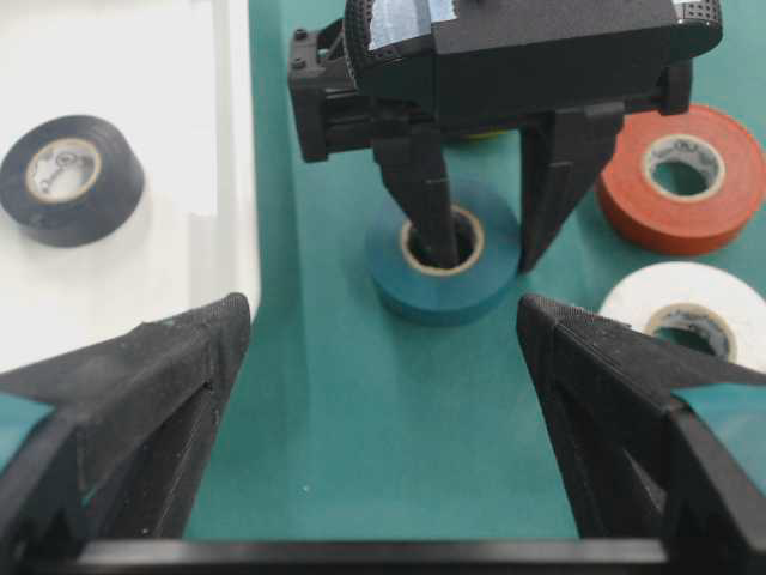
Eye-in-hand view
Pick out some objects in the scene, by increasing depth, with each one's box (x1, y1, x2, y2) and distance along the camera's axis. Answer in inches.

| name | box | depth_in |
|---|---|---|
| white tape roll | [601, 262, 766, 373] | 12.5 |
| red tape roll | [598, 105, 766, 255] | 13.6 |
| black tape roll | [0, 116, 145, 247] | 15.3 |
| white tray | [0, 0, 260, 373] | 16.6 |

